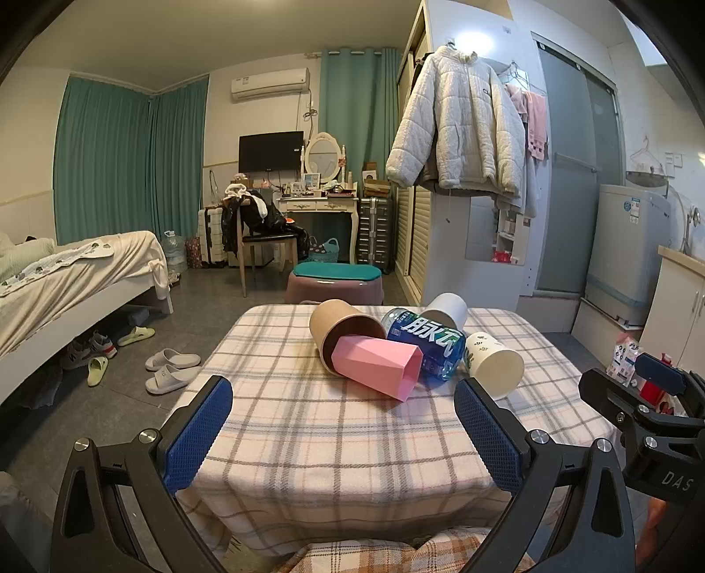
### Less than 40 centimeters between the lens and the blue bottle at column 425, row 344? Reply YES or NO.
YES

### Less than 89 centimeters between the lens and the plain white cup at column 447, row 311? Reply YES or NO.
YES

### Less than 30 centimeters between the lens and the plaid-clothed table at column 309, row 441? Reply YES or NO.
YES

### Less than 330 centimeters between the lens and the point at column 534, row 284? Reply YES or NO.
YES

